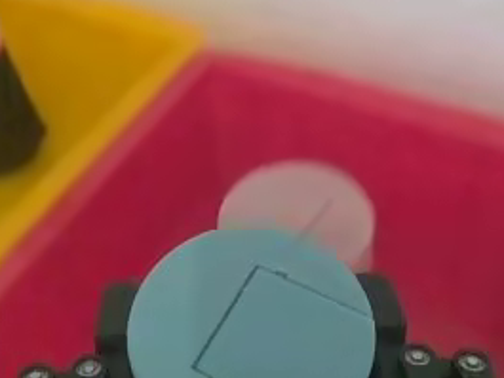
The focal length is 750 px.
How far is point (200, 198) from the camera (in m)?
0.345
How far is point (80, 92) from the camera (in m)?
0.386
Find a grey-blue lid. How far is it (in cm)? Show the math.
Pixel: (250, 339)
Edges: (128, 340), (373, 340)
Size in pixels = 373 - 128 = 245 px
True size ≈ 4.9 cm
Distance from the camera = focal length · true size / size in pixels = 750 · 4.9 / 245 = 15.0 cm
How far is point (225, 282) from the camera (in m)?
0.158
